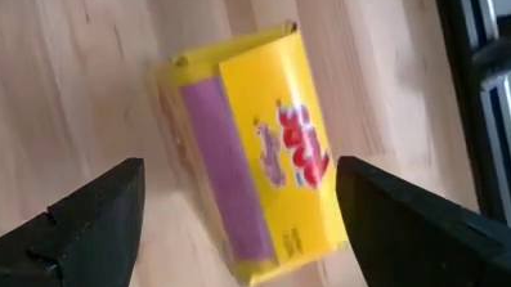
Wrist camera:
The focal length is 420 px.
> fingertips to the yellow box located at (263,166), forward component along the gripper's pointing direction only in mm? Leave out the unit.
8
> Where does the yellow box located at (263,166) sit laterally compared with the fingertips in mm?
5 to the right
